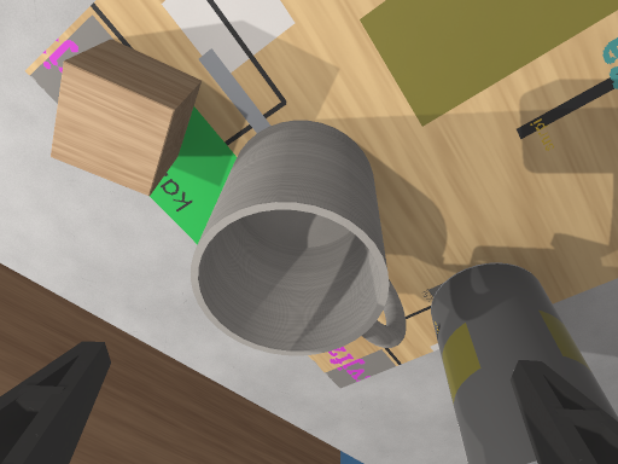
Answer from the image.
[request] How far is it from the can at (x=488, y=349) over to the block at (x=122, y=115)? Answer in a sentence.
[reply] In the real scene, the can at (x=488, y=349) and the block at (x=122, y=115) are separated by 19.1 cm, point to point.
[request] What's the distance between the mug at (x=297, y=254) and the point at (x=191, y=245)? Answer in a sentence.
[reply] The mug at (x=297, y=254) and the point at (x=191, y=245) sit about 6.6 cm from each other.
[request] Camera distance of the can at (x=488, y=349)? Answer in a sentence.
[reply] From where the picture was taken, the can at (x=488, y=349) is about 21.1 cm away.
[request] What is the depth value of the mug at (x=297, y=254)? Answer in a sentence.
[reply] Along the camera's viewing axis, the mug at (x=297, y=254) is 25.1 cm out.
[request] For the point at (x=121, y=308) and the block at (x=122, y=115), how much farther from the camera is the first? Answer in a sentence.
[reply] The depth gap between the block at (x=122, y=115) and the farther point at (x=121, y=308) is 12.2 cm.
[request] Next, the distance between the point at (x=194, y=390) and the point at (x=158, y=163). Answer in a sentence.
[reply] The straight-line distance between the point at (x=194, y=390) and the point at (x=158, y=163) is 62.6 cm.
